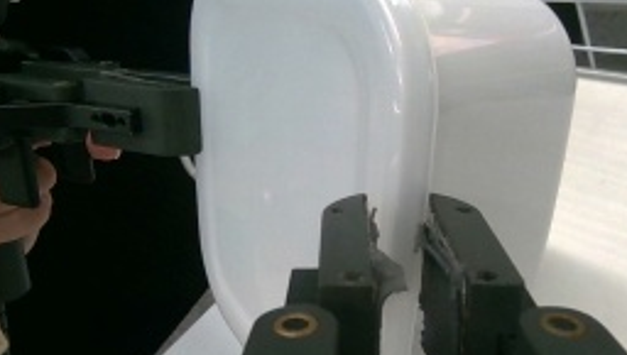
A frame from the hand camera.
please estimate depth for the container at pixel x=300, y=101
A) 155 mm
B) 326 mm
A
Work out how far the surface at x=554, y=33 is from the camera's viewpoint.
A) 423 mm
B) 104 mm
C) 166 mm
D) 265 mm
C
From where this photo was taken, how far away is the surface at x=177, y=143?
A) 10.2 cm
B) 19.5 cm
B
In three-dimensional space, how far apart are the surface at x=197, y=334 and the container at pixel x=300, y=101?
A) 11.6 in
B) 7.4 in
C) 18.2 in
C
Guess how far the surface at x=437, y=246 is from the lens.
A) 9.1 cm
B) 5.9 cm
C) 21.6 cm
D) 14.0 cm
A
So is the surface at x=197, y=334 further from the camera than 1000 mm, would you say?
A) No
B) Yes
A
